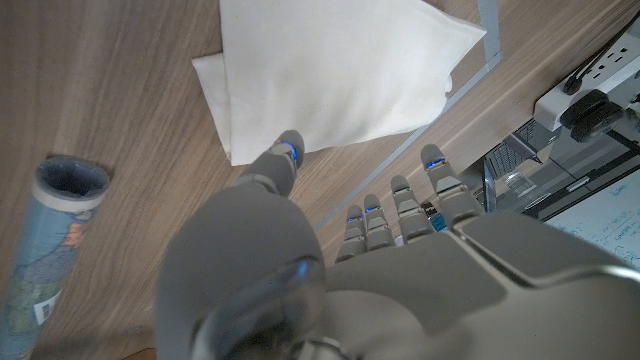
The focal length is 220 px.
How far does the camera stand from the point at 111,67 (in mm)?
155

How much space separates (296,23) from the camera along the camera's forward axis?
17.0cm

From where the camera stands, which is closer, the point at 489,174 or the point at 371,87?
the point at 371,87

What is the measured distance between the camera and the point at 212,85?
0.18 meters

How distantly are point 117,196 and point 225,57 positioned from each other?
0.18m

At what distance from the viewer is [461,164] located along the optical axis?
1.680ft

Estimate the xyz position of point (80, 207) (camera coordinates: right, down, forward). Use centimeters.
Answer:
(-19.4, 1.2, 17.9)

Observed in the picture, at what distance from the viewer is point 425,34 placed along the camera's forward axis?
0.21m

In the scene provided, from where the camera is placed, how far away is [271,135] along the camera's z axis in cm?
22.5

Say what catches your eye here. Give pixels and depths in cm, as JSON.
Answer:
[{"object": "cloth", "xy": [340, 69], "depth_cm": 20.7}]

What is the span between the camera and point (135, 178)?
0.730 ft

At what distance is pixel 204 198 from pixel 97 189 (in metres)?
0.10

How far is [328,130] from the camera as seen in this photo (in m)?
0.25

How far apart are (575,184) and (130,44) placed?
7.220ft

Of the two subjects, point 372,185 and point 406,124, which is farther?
point 372,185

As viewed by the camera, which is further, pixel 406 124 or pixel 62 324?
pixel 62 324

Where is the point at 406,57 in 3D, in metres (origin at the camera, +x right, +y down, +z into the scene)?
(0.084, -0.120, 0.217)

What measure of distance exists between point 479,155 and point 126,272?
702 millimetres
